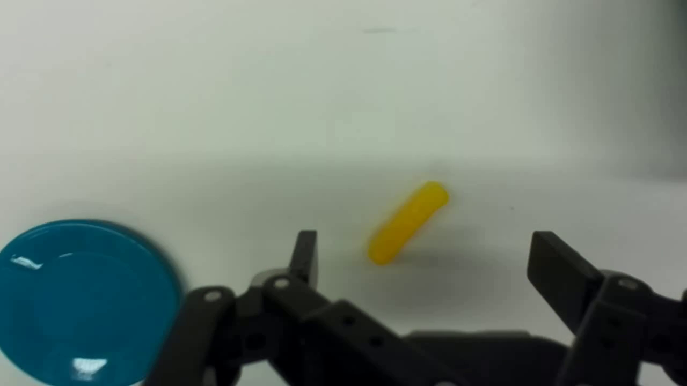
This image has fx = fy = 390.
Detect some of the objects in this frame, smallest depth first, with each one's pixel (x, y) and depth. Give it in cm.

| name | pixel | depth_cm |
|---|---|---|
| yellow cylindrical stick | [390, 238] | 20.2 |
| blue plate | [89, 302] | 20.9 |

